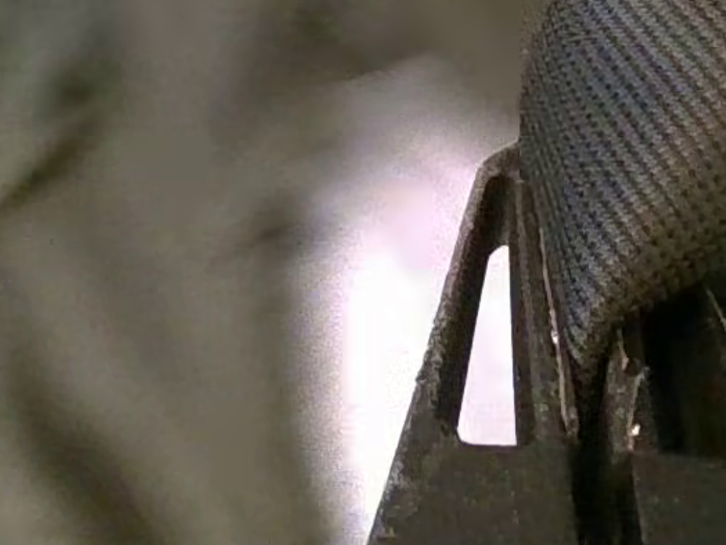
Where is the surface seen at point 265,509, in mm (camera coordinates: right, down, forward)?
(-37, 92, 366)

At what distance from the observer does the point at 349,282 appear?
12.83 inches

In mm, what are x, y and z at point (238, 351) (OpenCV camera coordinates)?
(-46, 30, 356)

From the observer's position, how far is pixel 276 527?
0.364 m

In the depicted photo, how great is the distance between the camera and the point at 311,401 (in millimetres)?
347

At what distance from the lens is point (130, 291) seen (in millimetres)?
380

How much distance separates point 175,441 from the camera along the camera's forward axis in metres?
0.385

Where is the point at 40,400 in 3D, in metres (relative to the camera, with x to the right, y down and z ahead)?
(-0.139, 0.055, 0.416)

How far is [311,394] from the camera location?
13.66 inches

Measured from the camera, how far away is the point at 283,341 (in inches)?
13.64

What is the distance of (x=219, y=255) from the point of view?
0.342 metres

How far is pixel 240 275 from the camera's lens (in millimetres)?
342
